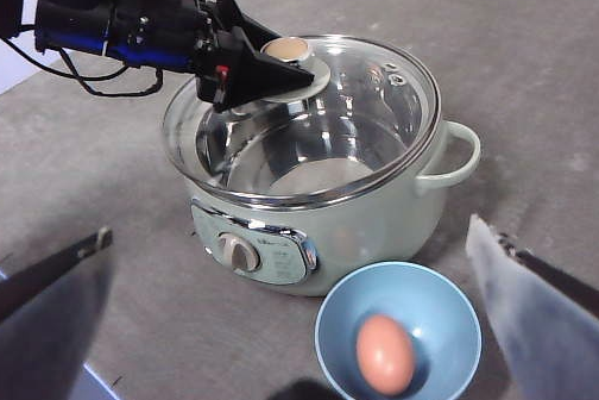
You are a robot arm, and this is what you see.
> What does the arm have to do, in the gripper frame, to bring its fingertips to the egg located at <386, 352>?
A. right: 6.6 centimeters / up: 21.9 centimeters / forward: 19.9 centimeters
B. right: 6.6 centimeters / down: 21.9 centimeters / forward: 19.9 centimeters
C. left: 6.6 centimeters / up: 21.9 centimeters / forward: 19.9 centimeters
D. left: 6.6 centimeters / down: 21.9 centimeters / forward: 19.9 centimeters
B
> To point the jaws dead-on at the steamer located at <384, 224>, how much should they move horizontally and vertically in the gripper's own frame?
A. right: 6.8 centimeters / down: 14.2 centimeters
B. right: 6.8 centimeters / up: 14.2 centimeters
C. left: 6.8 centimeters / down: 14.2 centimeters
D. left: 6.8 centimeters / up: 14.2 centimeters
A
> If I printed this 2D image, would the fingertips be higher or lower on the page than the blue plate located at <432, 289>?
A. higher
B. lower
A
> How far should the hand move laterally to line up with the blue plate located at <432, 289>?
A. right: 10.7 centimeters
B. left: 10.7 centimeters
A
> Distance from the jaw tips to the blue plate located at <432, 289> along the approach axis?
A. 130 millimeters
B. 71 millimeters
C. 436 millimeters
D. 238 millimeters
D
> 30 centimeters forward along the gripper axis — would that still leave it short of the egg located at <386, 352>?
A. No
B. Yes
A
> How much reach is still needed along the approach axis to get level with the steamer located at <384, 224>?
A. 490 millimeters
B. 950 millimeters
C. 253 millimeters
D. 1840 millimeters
C
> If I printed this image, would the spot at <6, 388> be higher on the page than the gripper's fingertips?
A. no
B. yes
A
